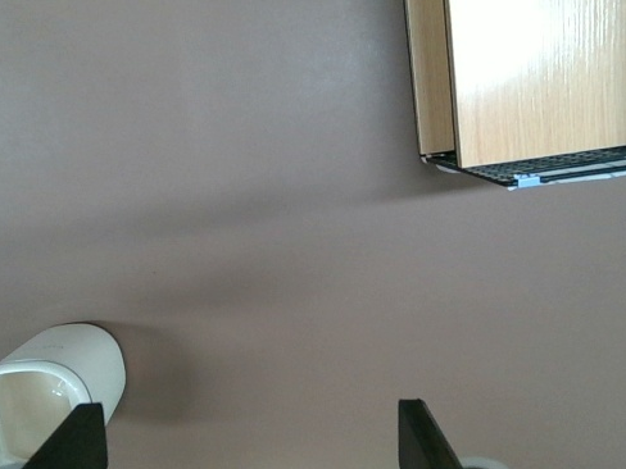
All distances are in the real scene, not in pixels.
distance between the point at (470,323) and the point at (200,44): 488 mm
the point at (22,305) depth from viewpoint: 637 mm
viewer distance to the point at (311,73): 582 mm
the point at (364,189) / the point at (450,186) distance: 106 mm
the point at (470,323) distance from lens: 660 mm
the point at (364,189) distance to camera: 616 mm
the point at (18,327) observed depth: 644 mm
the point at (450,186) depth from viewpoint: 618 mm
